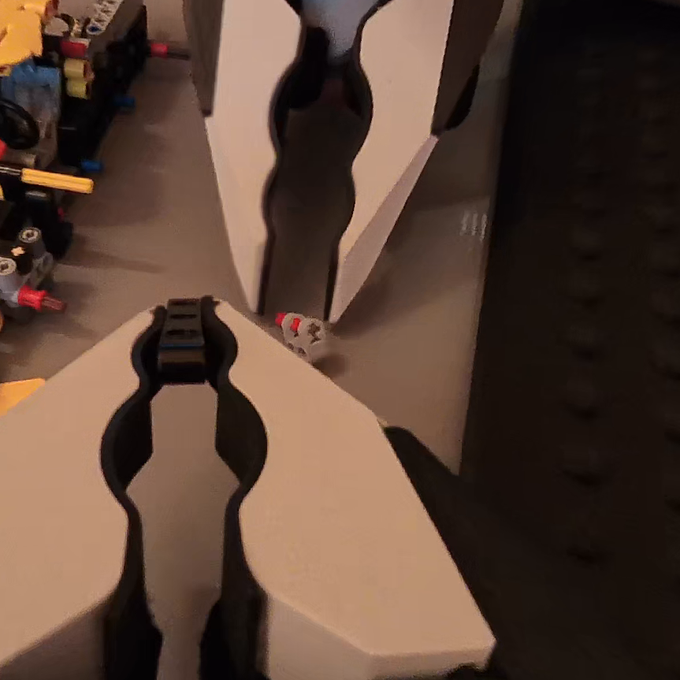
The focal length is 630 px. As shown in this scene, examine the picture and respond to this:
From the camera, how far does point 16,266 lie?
186 millimetres

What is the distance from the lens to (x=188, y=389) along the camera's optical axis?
0.653ft

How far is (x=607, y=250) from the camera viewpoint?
24.1cm

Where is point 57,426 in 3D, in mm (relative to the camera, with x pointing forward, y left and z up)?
(87, 43, -13)

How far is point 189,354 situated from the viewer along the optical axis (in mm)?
117

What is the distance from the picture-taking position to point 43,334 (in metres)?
0.202

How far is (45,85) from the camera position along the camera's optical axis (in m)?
0.230

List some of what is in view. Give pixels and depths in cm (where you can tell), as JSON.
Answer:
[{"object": "black beam", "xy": [184, 332], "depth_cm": 12.1}, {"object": "connector", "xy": [301, 332]}]

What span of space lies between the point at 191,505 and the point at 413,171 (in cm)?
12.1

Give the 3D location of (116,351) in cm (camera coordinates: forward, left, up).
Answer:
(10.7, 4.1, -0.2)

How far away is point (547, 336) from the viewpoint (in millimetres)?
214

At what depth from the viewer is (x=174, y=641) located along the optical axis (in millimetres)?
153
